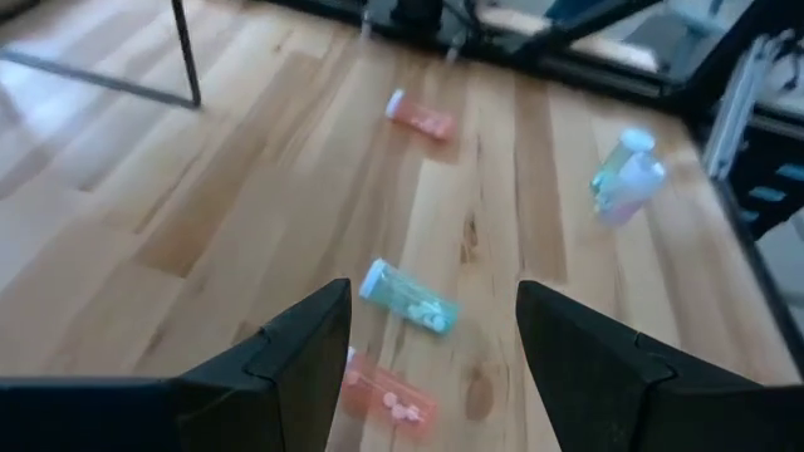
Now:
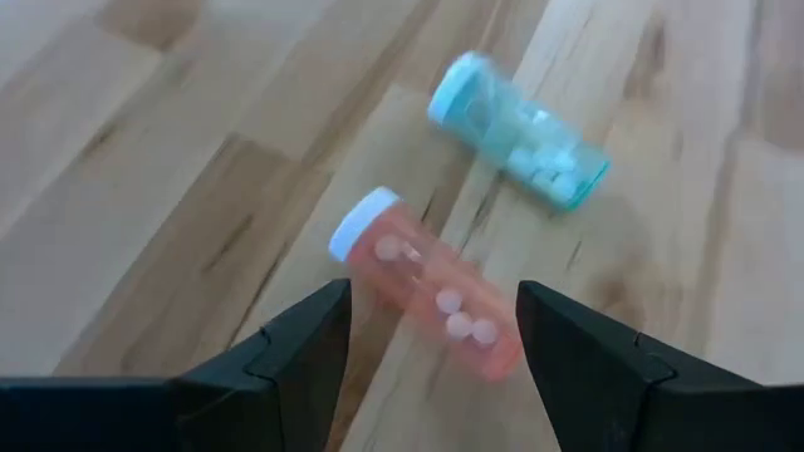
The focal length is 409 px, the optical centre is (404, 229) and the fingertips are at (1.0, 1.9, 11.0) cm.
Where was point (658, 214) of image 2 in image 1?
[490, 326]
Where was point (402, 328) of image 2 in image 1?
[368, 423]
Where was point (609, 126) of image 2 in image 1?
[456, 280]
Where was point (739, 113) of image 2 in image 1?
[519, 262]
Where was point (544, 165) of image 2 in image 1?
[426, 312]
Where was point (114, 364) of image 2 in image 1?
out of view
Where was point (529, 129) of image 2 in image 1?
[414, 294]
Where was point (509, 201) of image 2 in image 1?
[411, 335]
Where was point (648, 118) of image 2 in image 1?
[475, 272]
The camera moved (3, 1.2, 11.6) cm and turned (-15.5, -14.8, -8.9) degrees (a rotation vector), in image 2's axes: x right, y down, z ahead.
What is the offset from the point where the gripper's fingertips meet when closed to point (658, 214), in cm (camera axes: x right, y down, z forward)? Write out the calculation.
In image 1: (490, 326)
Lens distortion: too large to triangulate
Depth by eye ≈ 14.9 cm
Right of the camera ≈ 9.4 cm
Down from the camera ≈ -0.6 cm
From the fingertips = (right, down, depth) − fingertips = (9.4, -0.6, 14.9) − (1.0, 1.9, 11.0) = (8.4, -2.5, 3.9) cm
Is that point where the fingertips would close? no
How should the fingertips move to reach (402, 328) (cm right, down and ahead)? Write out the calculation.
In image 1: (368, 423)
Lens distortion: small
Without the rotation = (368, 423) rotated by (15.5, 14.8, 8.9) degrees = (454, 301)
Shift in x = 454 − 402 = 52 px
Pixels from centre = 454 − 404 = 50 px
Depth = (focal length × move right − pixels from centre × move ahead) / shift = (409 × 3 − 50 × 11.6) / 52 = (1227 − 580) / 52 = 647 / 52 = 12.4 cm
Right of the camera = (x − centre x) × depth / focal length = (402 − 404) × 12.4 / 409 = -0.1 cm
Down from the camera = (y − centre y) × depth / focal length = (328 − 229) × 12.4 / 409 = 3.0 cm
From the fingertips = (right, down, depth) − fingertips = (-0.1, 3.0, 12.4) − (1.0, 1.9, 11.0) = (-1.1, 1.1, 1.4) cm
Is that point where the fingertips would close? maybe
